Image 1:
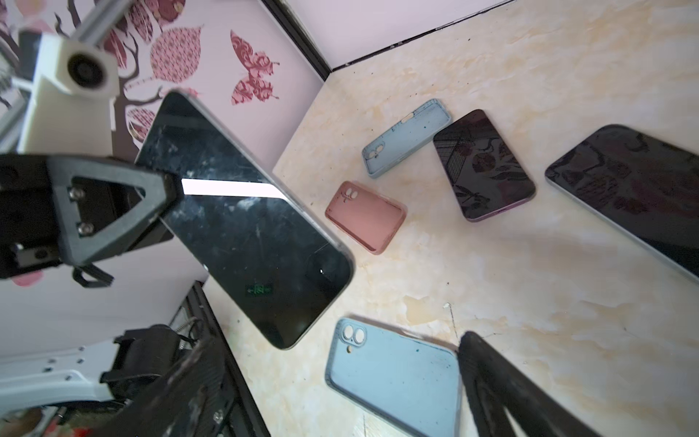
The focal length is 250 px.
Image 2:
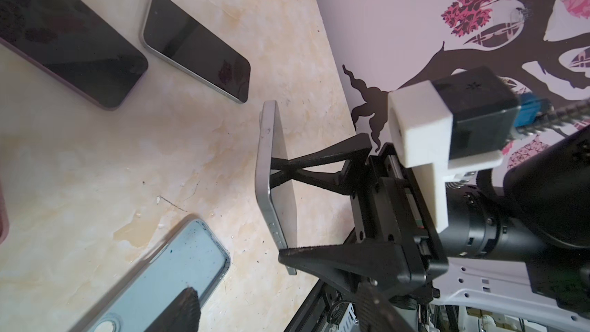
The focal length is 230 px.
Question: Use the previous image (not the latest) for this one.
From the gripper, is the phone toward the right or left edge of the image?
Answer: right

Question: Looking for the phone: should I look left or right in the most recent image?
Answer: left

